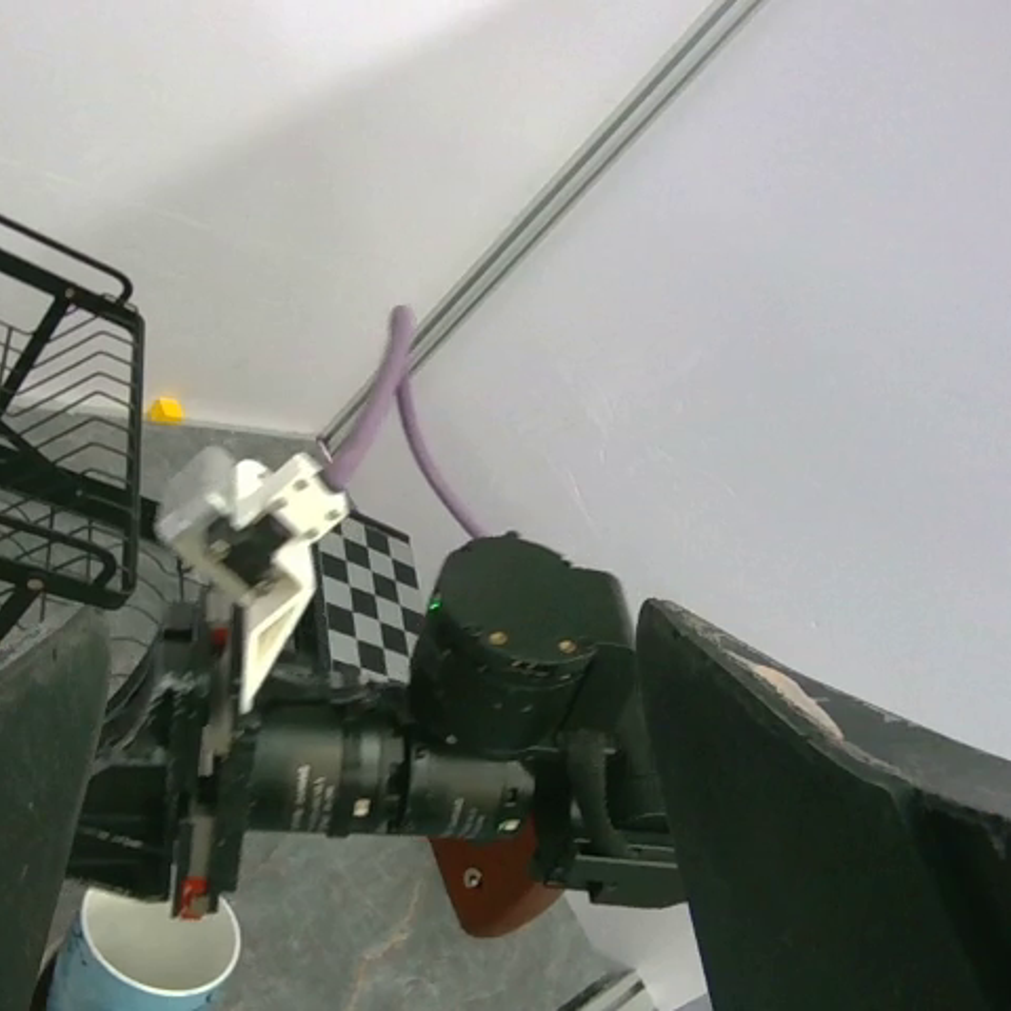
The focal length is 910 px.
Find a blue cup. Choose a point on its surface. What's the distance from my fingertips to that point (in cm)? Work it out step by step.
Where the fingertips would meet: at (368, 622), depth ≈ 14.9 cm
Blue cup: at (146, 959), depth ≈ 46.8 cm
Ahead = object depth - fingertip depth = 46.8 - 14.9 = 31.9 cm
Right of the fingertips ≈ -11.9 cm
Down from the fingertips ≈ 21.4 cm
Distance = sqrt(ahead^2 + right^2 + down^2) = sqrt(31.9^2 + (-11.9)^2 + 21.4^2) = 40.2 cm
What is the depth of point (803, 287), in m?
0.855
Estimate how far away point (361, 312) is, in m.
1.064
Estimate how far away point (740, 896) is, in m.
0.106
